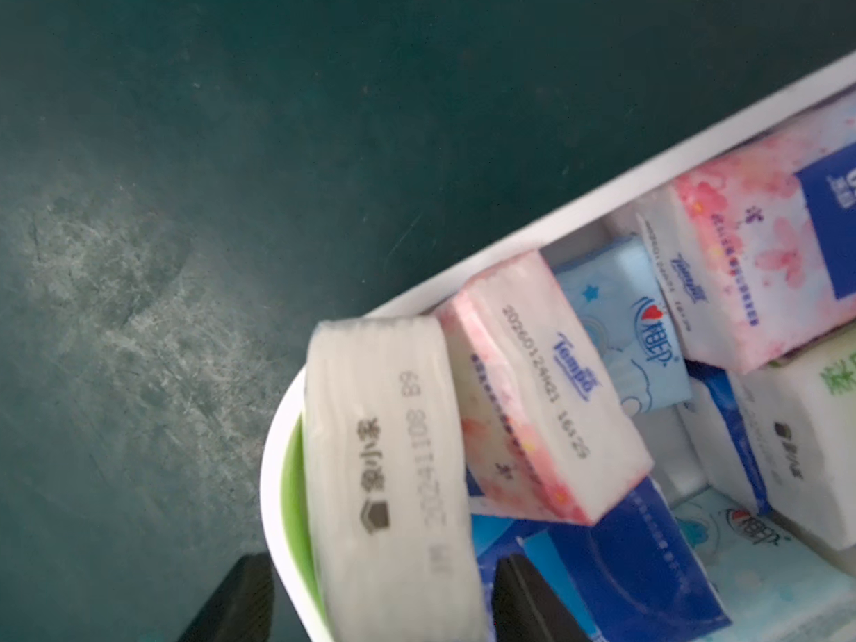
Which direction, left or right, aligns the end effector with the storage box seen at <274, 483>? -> Confirmed: left.
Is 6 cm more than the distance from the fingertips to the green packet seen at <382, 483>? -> yes
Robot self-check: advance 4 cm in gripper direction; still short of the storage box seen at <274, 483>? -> no
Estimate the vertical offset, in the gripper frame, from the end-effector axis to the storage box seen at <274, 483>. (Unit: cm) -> Move 0.8 cm up.
